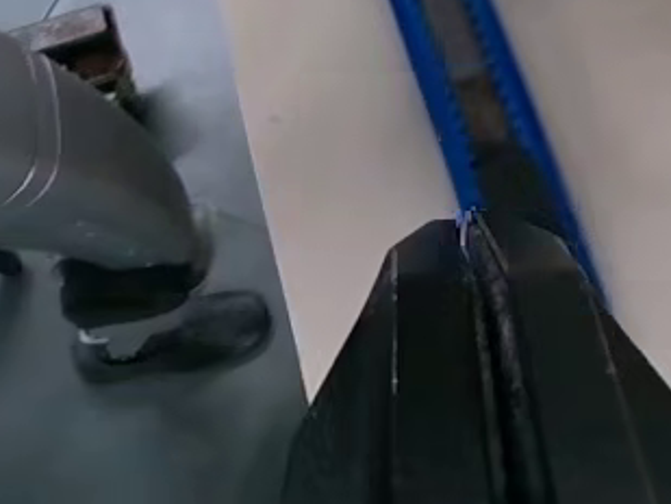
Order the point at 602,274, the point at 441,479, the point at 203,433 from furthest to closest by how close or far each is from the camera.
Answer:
the point at 203,433, the point at 602,274, the point at 441,479

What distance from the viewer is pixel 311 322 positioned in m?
0.13

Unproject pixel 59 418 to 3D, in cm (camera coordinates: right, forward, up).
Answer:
(-28.2, 91.7, -16.7)

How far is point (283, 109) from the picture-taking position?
143mm

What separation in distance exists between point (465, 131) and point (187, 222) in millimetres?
449

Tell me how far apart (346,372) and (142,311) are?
0.57 m

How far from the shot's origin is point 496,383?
0.07 metres

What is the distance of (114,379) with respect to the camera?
923 mm

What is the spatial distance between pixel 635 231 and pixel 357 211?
0.04 metres

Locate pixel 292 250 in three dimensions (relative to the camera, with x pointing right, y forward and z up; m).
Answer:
(-0.007, 0.134, 0.001)

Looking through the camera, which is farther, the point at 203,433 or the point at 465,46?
the point at 203,433

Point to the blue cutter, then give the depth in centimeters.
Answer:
(439, 70), 13.6 centimeters

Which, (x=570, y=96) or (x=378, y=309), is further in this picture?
(x=570, y=96)

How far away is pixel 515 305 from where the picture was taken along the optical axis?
0.07 meters

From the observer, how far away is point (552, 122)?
133 millimetres

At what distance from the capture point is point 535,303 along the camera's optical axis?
0.236ft

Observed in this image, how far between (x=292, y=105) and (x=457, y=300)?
0.08 metres

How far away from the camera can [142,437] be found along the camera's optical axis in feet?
2.96
